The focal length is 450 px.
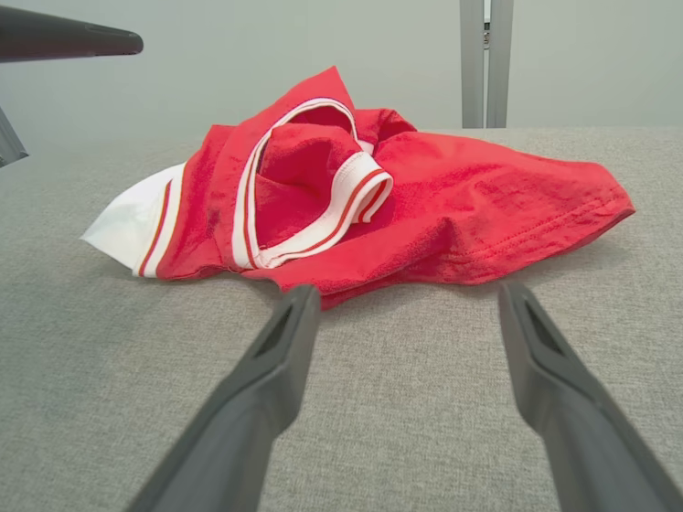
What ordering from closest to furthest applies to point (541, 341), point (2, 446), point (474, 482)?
point (541, 341)
point (474, 482)
point (2, 446)

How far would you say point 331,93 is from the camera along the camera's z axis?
32.3 cm

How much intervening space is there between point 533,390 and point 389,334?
0.502 feet

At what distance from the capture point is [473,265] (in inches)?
9.10

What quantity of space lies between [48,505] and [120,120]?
88.6 cm

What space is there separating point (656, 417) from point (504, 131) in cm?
33.3

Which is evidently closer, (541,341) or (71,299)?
(541,341)

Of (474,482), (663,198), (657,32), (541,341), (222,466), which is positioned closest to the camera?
(222,466)

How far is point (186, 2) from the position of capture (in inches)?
30.37

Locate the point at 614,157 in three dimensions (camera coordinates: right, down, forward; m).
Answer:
(0.222, -0.080, 0.345)

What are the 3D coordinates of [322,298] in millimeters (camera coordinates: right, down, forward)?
(-10, 23, 248)

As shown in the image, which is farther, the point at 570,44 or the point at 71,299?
the point at 570,44

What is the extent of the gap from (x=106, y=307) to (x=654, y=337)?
31.0cm

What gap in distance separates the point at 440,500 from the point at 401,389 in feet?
0.17

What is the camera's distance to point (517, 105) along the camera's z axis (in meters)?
0.72

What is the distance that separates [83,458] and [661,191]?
0.38 m

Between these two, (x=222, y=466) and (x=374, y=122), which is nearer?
(x=222, y=466)

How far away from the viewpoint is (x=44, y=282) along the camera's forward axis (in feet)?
1.08

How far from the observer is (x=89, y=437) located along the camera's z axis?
0.23m

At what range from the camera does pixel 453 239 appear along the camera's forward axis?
233mm

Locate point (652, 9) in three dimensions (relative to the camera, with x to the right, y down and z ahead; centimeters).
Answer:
(43.4, -34.7, 58.1)

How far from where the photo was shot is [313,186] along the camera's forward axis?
0.932ft

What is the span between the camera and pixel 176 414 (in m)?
0.23
